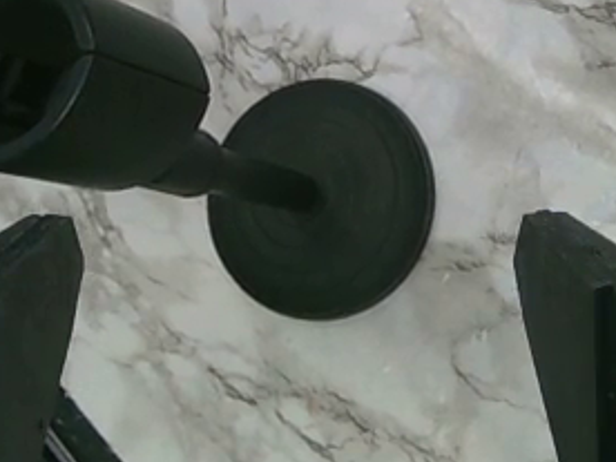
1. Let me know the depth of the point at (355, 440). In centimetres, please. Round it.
39
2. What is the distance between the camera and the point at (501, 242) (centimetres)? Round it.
37
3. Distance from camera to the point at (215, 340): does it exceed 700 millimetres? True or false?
false
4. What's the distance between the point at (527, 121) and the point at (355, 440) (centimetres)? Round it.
16
